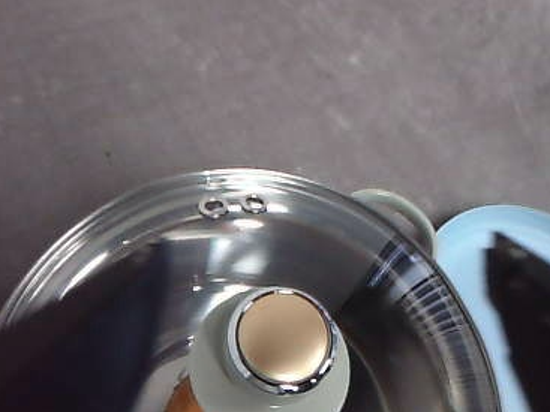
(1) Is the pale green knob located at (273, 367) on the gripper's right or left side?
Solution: left
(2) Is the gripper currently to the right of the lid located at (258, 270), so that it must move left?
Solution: Yes
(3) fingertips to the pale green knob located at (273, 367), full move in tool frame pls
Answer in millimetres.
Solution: 22 left, 114 down, 103 forward
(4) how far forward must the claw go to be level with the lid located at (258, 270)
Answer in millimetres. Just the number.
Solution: 230
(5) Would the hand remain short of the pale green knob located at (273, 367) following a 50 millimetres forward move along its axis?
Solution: Yes
